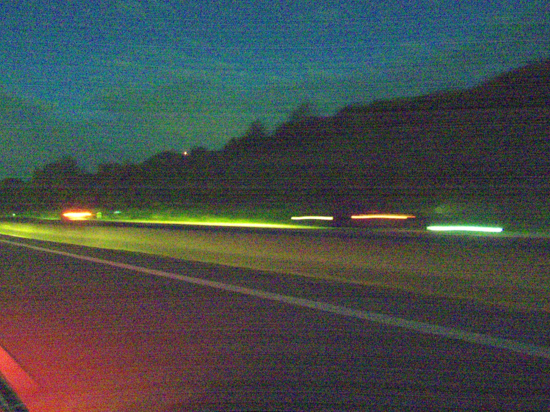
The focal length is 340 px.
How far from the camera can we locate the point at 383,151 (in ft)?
126

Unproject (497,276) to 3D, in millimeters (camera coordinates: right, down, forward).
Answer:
(3310, 1016, 5251)

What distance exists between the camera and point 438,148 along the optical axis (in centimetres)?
3361

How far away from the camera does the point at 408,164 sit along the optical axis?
1312 inches

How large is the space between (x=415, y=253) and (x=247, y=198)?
3690 centimetres

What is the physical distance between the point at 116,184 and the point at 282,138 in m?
38.0

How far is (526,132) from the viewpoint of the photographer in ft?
101

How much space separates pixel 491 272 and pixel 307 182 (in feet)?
99.4

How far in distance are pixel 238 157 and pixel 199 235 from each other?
160ft

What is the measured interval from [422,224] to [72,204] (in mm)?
80830

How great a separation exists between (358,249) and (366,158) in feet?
84.8

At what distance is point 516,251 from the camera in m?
5.24

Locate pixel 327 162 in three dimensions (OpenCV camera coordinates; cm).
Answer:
(631, -516, 4186)

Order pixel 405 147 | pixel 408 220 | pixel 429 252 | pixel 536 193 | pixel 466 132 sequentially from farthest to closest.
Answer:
pixel 405 147
pixel 466 132
pixel 536 193
pixel 408 220
pixel 429 252

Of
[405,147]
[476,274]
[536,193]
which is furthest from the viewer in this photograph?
[405,147]

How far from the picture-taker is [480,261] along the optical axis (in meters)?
5.41

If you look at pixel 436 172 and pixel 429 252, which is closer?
pixel 429 252

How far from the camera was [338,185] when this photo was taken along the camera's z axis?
113ft

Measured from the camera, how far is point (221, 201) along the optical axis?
149ft

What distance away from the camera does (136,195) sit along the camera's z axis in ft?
210

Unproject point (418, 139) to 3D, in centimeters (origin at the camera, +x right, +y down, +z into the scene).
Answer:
(1535, -699, 3749)

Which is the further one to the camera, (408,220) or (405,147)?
(405,147)

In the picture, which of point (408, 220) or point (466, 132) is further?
point (466, 132)
